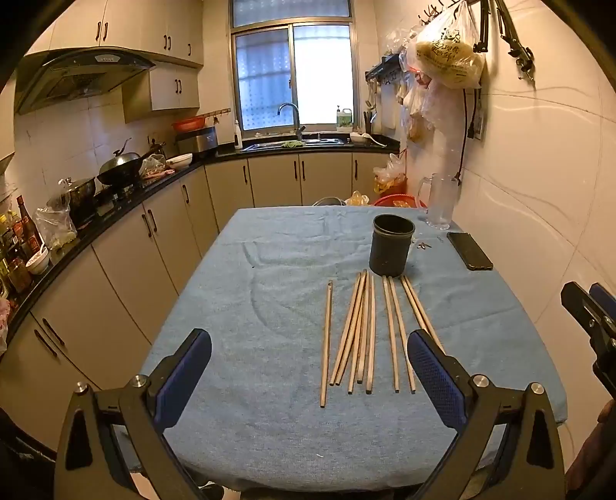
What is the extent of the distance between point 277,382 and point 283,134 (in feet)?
6.92

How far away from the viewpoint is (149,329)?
3.265ft

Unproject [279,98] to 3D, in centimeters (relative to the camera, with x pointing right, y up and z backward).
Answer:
(-26.4, 154.7, -180.2)

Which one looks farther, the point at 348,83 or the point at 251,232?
the point at 348,83

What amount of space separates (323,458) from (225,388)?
0.501 feet

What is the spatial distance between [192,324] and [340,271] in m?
0.29

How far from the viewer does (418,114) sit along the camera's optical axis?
0.88 meters

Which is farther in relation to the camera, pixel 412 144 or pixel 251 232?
pixel 412 144

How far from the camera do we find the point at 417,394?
245mm

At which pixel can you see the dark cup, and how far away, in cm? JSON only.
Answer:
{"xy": [392, 245], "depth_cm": 40.4}

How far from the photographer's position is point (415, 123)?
98.9 centimetres

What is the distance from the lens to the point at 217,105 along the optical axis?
1.71 meters

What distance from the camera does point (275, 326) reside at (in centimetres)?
35.6

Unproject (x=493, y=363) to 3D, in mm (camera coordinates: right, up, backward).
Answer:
(287, -153, -257)

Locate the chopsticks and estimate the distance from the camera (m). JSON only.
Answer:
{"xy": [364, 330], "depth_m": 0.338}

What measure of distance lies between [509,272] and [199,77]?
2594 mm

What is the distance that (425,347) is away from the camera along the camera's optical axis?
93mm

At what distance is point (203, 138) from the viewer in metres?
1.42

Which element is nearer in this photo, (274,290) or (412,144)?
(274,290)
